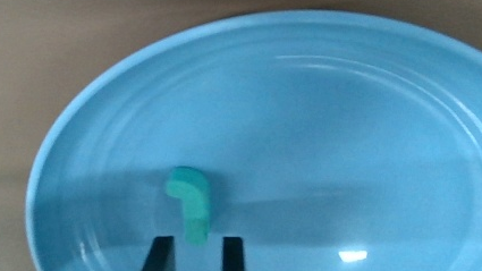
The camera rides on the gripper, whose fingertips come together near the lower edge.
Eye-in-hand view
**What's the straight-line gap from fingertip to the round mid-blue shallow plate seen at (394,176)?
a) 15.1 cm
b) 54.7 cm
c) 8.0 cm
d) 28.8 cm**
c

